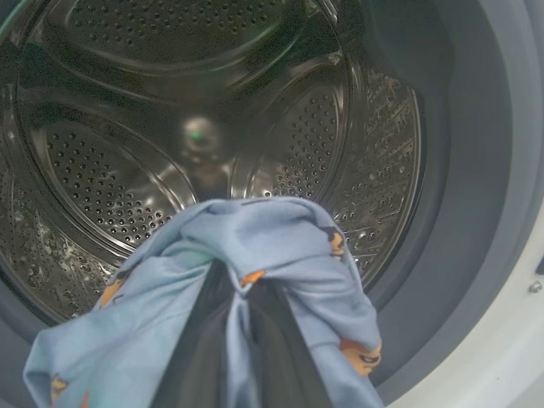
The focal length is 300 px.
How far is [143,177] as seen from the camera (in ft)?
1.42

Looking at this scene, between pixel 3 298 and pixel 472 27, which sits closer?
pixel 472 27

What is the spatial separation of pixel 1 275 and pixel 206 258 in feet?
0.55

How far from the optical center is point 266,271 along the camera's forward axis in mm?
87

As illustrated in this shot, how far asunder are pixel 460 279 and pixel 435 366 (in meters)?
0.07

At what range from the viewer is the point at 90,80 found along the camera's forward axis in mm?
353

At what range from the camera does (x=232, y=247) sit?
8.7cm

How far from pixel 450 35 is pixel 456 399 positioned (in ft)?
0.83

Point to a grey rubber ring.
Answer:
(476, 171)

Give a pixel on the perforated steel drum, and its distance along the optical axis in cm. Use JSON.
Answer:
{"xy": [114, 190], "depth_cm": 42.3}

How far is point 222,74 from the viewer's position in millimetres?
385

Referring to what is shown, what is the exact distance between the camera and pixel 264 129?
44.8 cm

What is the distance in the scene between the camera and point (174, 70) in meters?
0.37

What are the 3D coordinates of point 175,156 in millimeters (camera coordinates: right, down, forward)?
(-141, -70, 428)

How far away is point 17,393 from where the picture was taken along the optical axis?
5.58 inches

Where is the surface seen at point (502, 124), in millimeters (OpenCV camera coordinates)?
(109, -38, 148)

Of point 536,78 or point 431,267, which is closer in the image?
point 536,78

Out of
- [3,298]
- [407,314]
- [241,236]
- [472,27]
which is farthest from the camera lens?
[407,314]

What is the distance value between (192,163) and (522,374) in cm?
41.3
